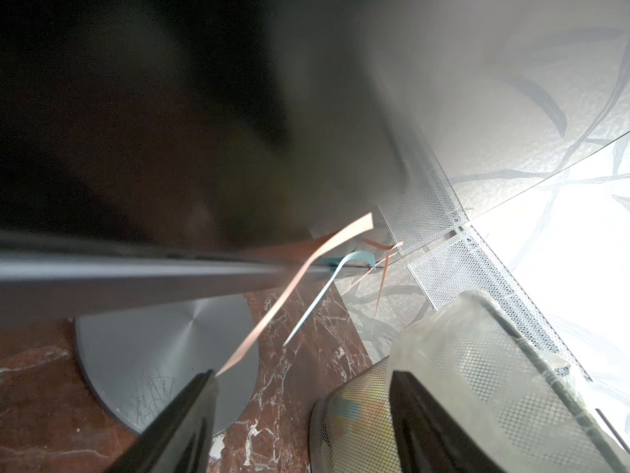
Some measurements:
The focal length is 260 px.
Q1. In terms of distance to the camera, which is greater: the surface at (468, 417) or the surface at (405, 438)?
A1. the surface at (468, 417)

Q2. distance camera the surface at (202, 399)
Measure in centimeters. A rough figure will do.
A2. 8 centimetres

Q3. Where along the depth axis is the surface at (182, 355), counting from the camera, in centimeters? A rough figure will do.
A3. 24 centimetres

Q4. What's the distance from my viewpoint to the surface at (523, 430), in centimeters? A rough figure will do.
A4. 23 centimetres

